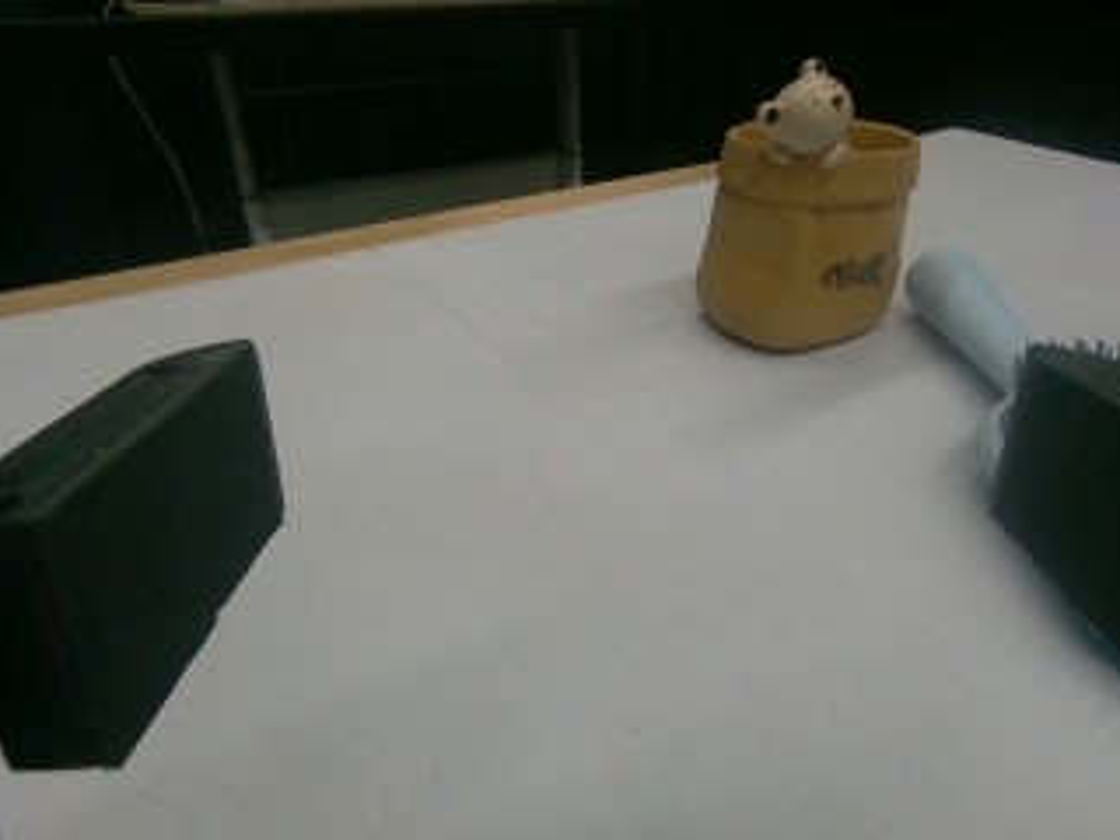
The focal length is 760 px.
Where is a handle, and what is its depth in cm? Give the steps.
Location: (950, 292)
Edge pixels: (951, 337), (996, 293)
Size in pixels = √((996 - 951)² + (337 - 293)²) = 63 px
True size ≈ 2.5 cm
Depth = focal length × true size / size in pixels = 760 × 2.5 / 63 = 30.2 cm
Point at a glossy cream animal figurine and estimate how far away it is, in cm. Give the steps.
Location: (806, 117)
Edge pixels: (781, 95), (841, 155)
Size in pixels = √((841 - 781)² + (155 - 95)²) = 85 px
True size ≈ 3.0 cm
Depth = focal length × true size / size in pixels = 760 × 3.0 / 85 = 26.8 cm
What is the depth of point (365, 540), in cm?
21.2
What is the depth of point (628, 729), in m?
0.162
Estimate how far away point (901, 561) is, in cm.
20.5
